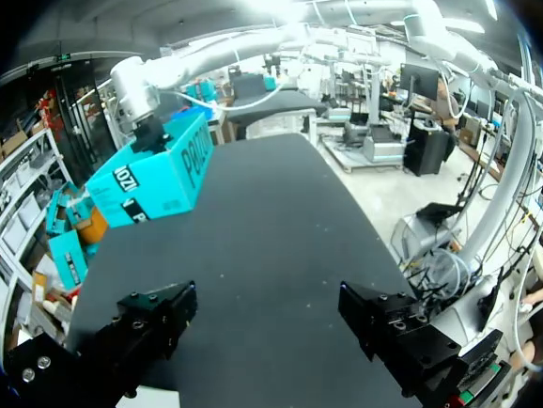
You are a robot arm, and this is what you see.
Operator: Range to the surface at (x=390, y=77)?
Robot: 301.9 centimeters
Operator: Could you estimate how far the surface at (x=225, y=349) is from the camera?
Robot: 20.6 centimeters
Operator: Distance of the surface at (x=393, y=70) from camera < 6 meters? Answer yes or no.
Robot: Yes
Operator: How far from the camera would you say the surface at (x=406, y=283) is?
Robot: 24.5 centimeters
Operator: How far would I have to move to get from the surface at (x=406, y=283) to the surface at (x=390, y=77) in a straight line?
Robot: 459.7 centimeters
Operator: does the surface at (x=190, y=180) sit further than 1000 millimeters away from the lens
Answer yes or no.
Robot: No
